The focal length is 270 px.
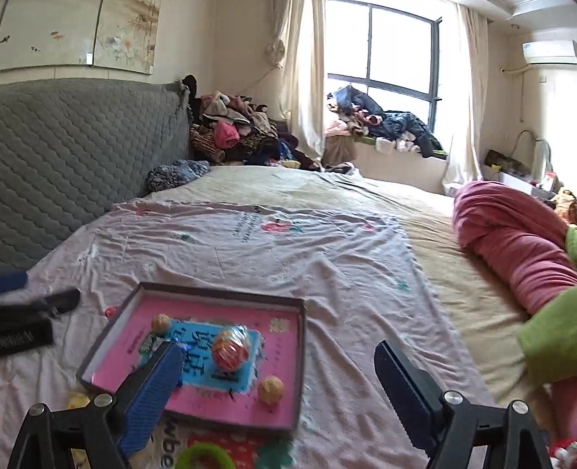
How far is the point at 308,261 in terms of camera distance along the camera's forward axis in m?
0.57

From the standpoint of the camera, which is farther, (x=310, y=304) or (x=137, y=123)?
(x=137, y=123)

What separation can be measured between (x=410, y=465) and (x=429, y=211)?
1.08 meters

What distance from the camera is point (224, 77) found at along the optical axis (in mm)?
2286

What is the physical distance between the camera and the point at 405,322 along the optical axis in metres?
0.42

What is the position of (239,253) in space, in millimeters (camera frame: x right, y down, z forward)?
(-108, 42, 584)

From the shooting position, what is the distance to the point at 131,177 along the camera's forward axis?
1.03 meters

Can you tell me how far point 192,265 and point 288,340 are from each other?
27.5 cm

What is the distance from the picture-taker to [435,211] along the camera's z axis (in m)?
1.10

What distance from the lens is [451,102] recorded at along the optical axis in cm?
236.2

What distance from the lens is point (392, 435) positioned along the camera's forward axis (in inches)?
9.14

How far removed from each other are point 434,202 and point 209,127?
1501mm

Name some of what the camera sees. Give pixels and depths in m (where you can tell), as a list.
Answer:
- pink rolled blanket (516, 245)
- red wrapped snack (230, 351): 0.297 m

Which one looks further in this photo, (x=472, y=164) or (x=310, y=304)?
(x=472, y=164)

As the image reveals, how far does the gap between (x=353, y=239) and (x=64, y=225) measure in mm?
924

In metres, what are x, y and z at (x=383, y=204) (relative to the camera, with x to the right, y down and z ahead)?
(0.402, -0.136, 1.084)

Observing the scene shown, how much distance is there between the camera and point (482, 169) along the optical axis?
2.26m

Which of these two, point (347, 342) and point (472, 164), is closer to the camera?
point (347, 342)
